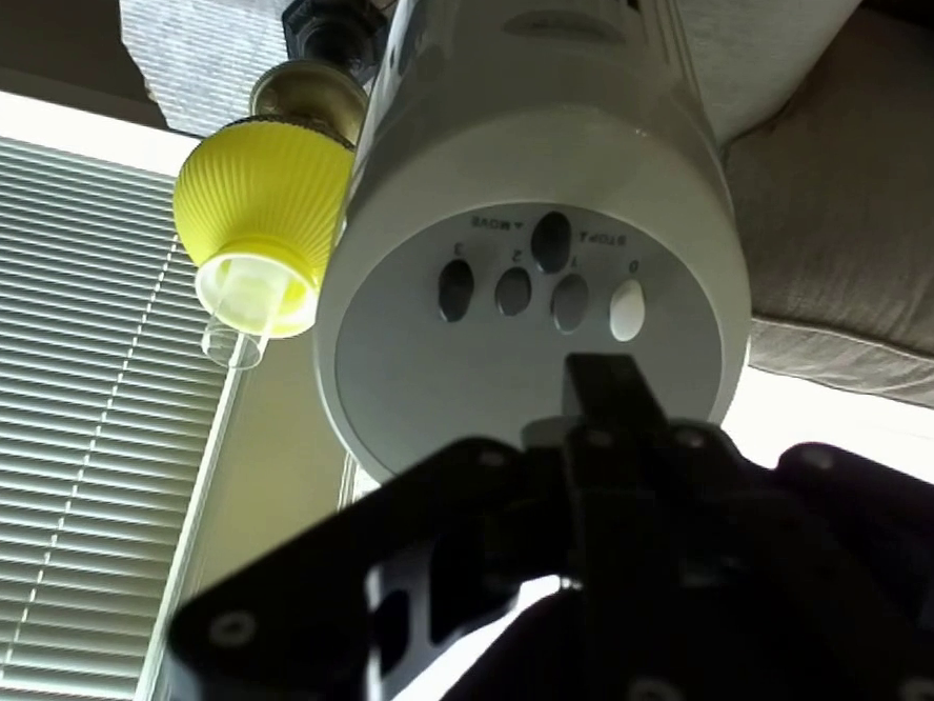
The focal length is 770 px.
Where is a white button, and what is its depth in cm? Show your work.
Location: (627, 311)
Endpoints: (627, 280), (627, 341)
Size in the image = 341 - 280 = 61 px
Actual size ≈ 1.9 cm
Distance from the camera = focal length × actual size / size in the image = 770 × 1.9 / 61 = 24.0 cm
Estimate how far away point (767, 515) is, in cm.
10.0
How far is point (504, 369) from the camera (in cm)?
25.6
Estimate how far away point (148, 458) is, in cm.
90.9
